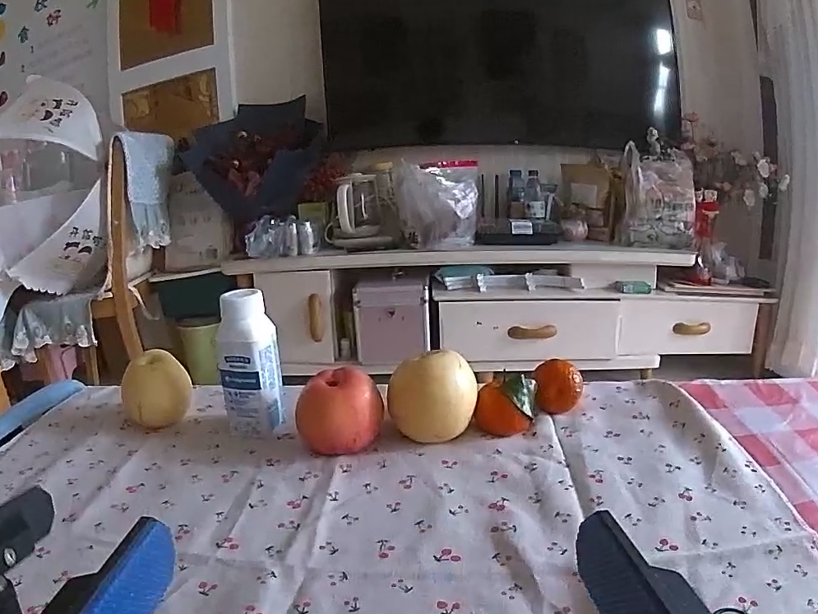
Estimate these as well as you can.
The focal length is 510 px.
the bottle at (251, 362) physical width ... 2.2 inches
